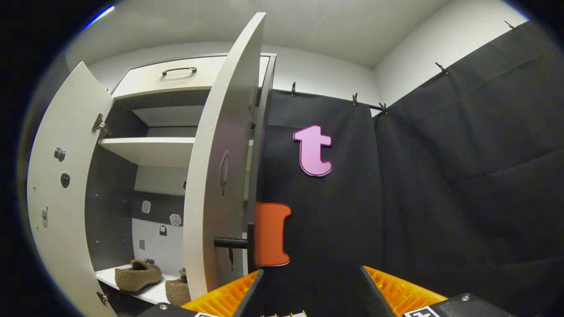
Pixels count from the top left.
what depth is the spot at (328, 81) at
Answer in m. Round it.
Somewhere near 1.74 m.
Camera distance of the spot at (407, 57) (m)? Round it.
The camera is 1.31 m from the spot at (407, 57).
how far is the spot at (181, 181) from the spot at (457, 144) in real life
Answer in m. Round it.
Somewhere around 0.97 m.
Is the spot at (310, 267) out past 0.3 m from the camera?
Yep
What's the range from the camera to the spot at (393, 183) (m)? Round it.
Around 0.79 m.
